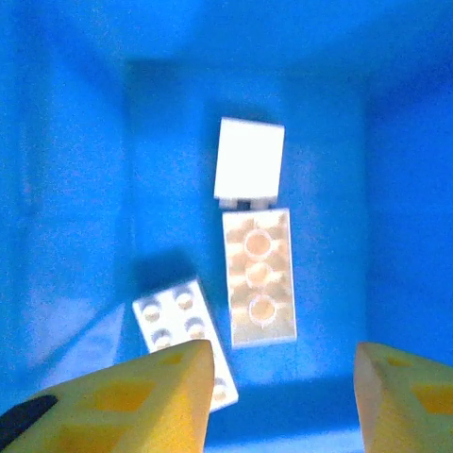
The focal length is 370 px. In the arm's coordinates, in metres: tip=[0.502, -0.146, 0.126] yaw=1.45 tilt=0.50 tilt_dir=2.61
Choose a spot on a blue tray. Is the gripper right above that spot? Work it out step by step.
Blue tray: at (430, 115)
Where the gripper would land: (246, 294)
Error right in the picture ≈ 0.070 m
Error up in the picture ≈ 0.078 m
Picture right, in the arm's axes = (cos(yaw), sin(yaw)) = (cos(1.45), sin(1.45)) = (0.121, 0.993)
Picture up, in the arm's axes = (-sin(yaw), cos(yaw)) = (-0.993, 0.121)
Move = error right × picture right + error up × picture up = 0.070 × (0.121, 0.993) + 0.078 × (-0.993, 0.121) = (-0.069, 0.079) m
Target = tip + move = (0.502, -0.146) + (-0.069, 0.079) = (0.433, -0.067) m
Distance to move = √((-0.069)² + 0.079²) = 0.105 m
Lined up (within 0.02 m)? 0.105 ≥ 0.02, so no
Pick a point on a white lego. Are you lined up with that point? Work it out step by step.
White lego: at (250, 151)
Where the gripper would land: (246, 294)
Error right in the picture ≈ 0.003 m
Error up in the picture ≈ 0.070 m
Picture right, in the arm's axes = (cos(yaw), sin(yaw)) = (cos(1.45), sin(1.45)) = (0.121, 0.993)
Picture up, in the arm's axes = (-sin(yaw), cos(yaw)) = (-0.993, 0.121)
Move = error right × picture right + error up × picture up = 0.003 × (0.121, 0.993) + 0.070 × (-0.993, 0.121) = (-0.069, 0.011) m
Target = tip + move = (0.502, -0.146) + (-0.069, 0.011) = (0.433, -0.135) m
Distance to move = √((-0.069)² + 0.011²) = 0.070 m
Lined up (within 0.02 m)? 0.070 ≥ 0.02, so no
